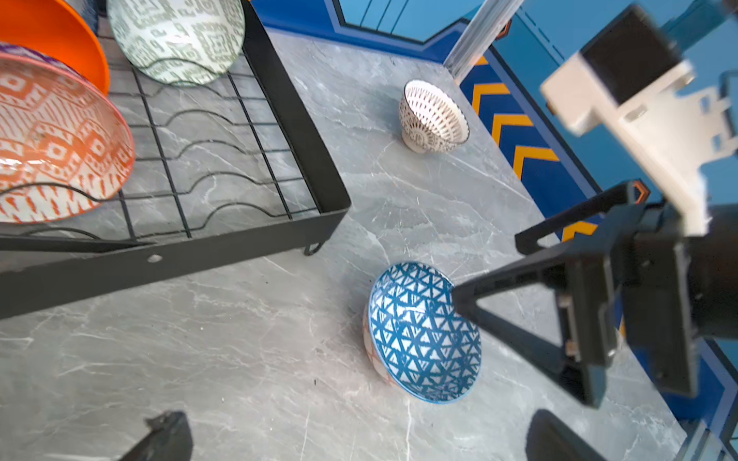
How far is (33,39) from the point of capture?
244 mm

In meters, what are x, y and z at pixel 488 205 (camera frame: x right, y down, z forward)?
(0.188, -0.037, 0.552)

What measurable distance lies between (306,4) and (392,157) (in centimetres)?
27.2

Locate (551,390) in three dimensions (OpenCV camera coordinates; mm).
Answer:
(216, 178, 415)

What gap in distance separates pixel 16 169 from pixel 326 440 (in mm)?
291

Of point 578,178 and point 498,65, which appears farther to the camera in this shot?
point 498,65

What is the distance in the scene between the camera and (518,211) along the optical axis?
585 mm

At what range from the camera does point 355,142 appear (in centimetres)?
47.1

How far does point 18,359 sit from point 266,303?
0.157 metres

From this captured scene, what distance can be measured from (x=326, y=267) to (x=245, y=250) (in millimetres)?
96

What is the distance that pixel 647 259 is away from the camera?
0.455 ft

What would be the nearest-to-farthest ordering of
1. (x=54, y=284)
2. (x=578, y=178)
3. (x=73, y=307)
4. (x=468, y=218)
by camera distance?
(x=54, y=284) → (x=73, y=307) → (x=468, y=218) → (x=578, y=178)

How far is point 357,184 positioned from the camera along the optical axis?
432 millimetres

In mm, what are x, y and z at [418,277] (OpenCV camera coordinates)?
(48, 43, 341)

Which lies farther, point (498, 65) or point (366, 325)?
point (498, 65)

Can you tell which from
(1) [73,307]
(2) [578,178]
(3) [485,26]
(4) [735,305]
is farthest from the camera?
(3) [485,26]

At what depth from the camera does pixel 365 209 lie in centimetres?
41.9

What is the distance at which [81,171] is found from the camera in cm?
25.7

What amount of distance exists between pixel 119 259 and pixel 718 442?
79.1 cm

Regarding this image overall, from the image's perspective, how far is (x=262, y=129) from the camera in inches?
14.79

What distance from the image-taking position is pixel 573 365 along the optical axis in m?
0.153

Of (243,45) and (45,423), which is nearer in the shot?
(45,423)

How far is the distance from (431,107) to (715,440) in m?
0.633
